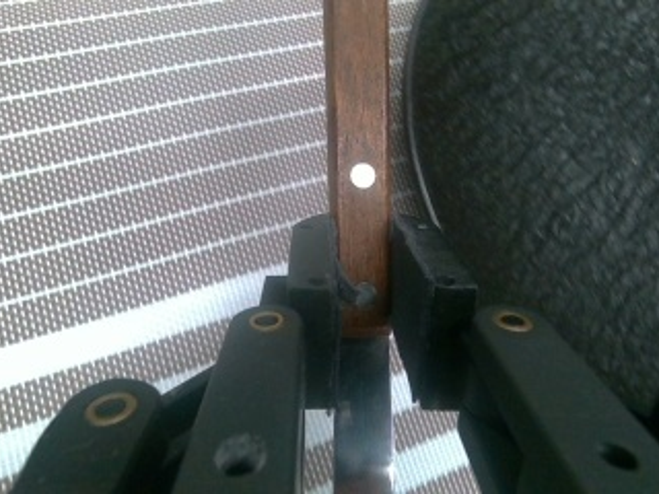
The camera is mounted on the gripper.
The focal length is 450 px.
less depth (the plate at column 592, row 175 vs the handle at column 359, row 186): The handle.
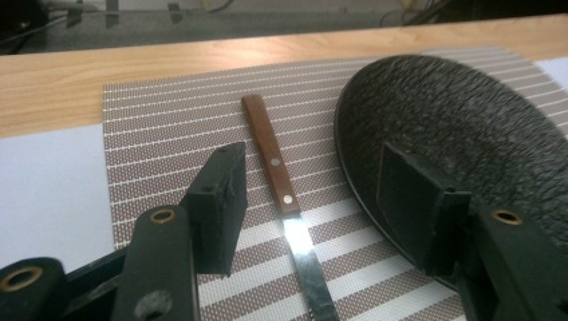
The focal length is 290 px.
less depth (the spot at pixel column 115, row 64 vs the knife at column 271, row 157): The knife at column 271, row 157.
